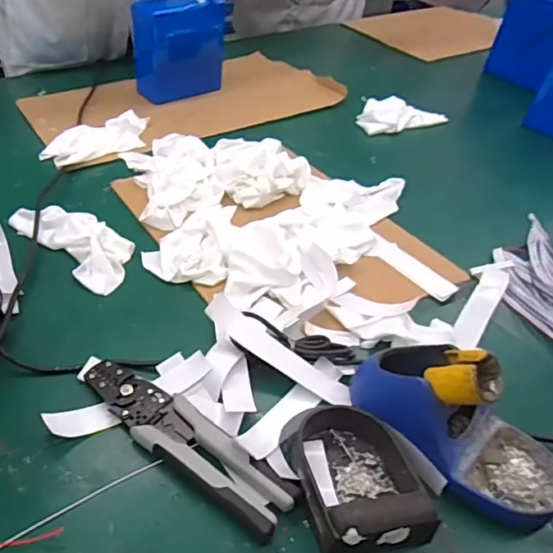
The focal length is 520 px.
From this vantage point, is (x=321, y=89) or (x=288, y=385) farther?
(x=321, y=89)

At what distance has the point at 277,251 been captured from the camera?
0.539 meters

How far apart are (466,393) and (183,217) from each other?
376mm

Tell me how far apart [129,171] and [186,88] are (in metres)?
0.243

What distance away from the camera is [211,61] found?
34.60 inches

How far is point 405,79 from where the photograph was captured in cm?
110.6

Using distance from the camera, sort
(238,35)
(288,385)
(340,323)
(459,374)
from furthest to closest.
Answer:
(238,35) → (340,323) → (288,385) → (459,374)

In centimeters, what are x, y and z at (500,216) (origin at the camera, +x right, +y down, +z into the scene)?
(26.8, -7.3, 71.3)

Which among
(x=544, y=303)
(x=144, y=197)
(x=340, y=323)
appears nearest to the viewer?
(x=340, y=323)

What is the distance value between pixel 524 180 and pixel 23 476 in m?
0.713

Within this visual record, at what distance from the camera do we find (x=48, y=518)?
0.340m

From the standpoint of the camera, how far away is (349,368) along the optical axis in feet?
1.532

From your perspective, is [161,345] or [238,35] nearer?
[161,345]

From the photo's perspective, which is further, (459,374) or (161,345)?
(161,345)

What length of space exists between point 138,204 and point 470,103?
665 millimetres

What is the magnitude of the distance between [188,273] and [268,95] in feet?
1.567

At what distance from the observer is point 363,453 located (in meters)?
0.413

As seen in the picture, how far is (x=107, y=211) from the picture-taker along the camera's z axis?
2.060 ft

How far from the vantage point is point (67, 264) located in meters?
0.543

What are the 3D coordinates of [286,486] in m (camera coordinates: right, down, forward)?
(0.005, 0.149, 0.369)

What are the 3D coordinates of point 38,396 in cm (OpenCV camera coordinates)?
(-19.9, 10.1, 40.5)

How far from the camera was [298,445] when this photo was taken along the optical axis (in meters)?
0.390

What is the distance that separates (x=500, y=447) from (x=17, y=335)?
1.366 feet
